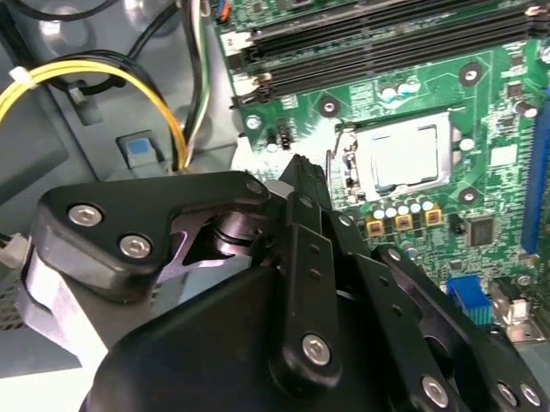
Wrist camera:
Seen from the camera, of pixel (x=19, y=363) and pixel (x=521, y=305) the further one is pixel (x=521, y=305).
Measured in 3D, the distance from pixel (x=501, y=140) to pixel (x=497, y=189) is 3.3 cm.
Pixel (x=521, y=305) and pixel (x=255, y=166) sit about 19.8 cm from each other.
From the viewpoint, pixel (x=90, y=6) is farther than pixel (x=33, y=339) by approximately 7.8 cm.
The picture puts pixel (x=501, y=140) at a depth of 20.0 cm.
